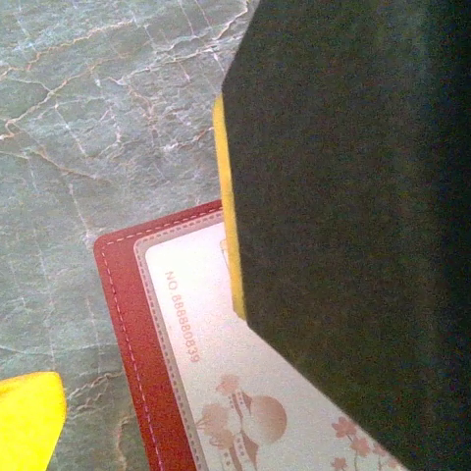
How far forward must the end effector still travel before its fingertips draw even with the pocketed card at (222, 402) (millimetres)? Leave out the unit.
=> 8
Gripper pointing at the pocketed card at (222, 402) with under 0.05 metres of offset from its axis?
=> Yes.
